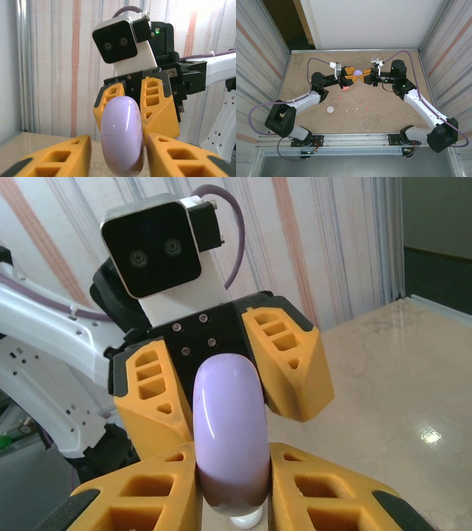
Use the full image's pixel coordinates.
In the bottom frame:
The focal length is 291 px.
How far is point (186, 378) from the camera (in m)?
0.170
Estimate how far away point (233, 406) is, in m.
0.075
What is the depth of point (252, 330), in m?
0.142
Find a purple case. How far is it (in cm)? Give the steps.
Location: (221, 420)
Endpoints: (195, 443), (268, 438)
Apparent size = sqrt((268 - 195)^2 + (443 - 438)^2) = 73 px
Actual size: about 1.9 cm
Distance = focal length * actual size / apparent size = 291 * 1.9 / 73 = 7.6 cm
